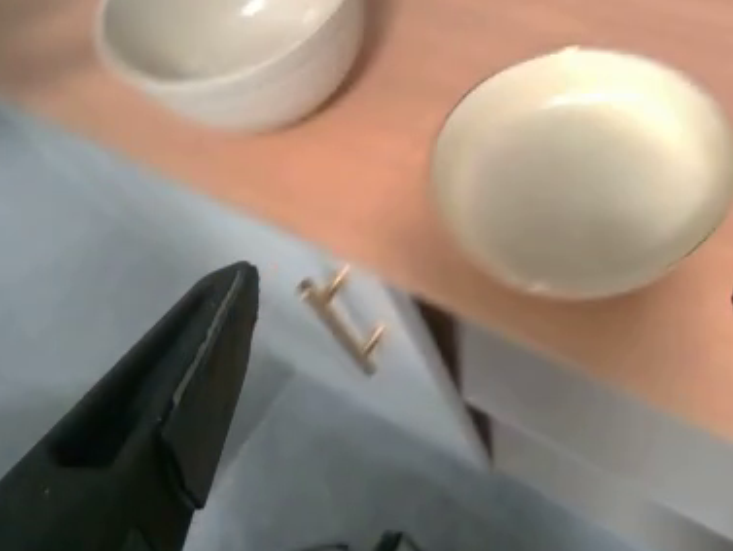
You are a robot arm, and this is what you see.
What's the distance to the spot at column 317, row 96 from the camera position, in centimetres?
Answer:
34
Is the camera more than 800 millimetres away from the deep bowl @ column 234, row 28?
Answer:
No
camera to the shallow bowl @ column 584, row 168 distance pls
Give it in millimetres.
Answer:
289
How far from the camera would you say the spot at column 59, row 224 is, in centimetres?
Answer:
72
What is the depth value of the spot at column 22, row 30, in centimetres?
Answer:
46
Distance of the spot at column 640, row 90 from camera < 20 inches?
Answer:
Yes
